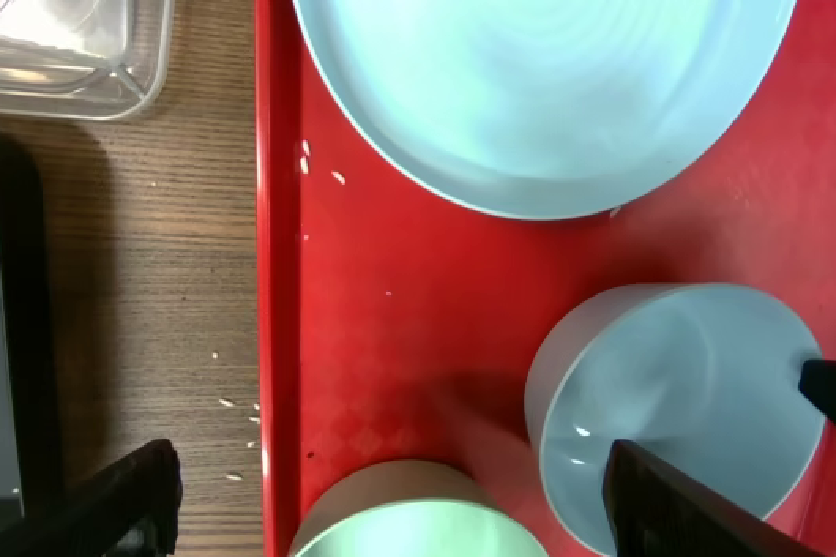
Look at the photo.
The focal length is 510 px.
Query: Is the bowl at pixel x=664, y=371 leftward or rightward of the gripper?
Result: right
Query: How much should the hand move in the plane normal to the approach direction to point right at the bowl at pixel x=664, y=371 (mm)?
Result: right: 125 millimetres, then down: 68 millimetres
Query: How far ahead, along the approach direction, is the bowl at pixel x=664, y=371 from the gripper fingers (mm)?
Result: 125 millimetres
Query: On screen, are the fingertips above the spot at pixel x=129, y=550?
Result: yes
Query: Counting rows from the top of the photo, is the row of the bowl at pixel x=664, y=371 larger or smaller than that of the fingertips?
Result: smaller
